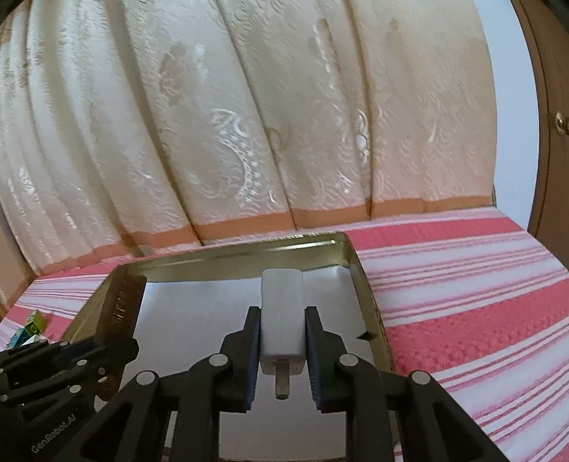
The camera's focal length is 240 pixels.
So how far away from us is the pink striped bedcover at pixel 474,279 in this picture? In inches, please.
7.7
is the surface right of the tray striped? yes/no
Yes, it's striped.
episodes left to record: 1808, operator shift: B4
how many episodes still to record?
1808 episodes
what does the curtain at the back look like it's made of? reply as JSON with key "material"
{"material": "fabric"}
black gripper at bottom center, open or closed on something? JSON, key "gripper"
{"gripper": "closed"}
